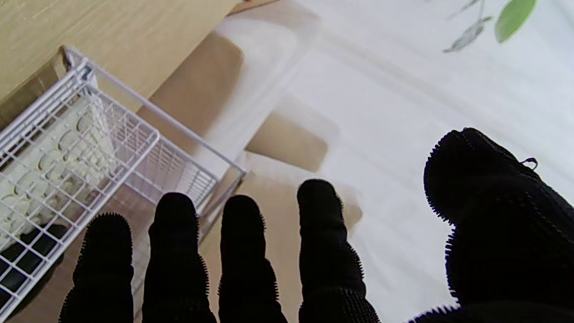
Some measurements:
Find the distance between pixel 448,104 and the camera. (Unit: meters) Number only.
0.681
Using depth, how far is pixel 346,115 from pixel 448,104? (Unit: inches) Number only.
8.5
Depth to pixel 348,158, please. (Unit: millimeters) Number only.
602
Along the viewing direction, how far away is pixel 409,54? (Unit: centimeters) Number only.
68.9
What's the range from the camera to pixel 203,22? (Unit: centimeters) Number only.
50.5
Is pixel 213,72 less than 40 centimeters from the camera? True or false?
false
